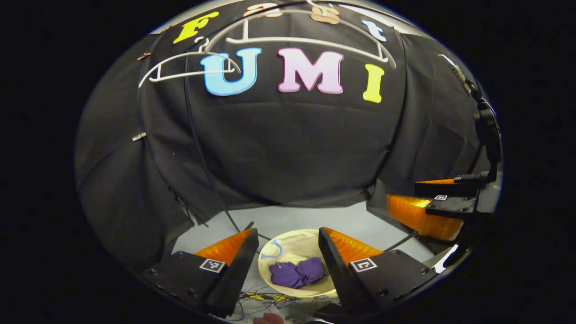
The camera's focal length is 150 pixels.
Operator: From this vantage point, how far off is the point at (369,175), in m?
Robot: 1.05 meters
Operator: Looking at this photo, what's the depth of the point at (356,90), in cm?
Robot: 65 centimeters
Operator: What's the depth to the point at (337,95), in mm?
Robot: 666 millimeters
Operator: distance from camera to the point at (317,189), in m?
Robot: 1.06 meters
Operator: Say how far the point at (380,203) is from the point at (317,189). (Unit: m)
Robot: 0.60 meters
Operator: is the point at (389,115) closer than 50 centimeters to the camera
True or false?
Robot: false
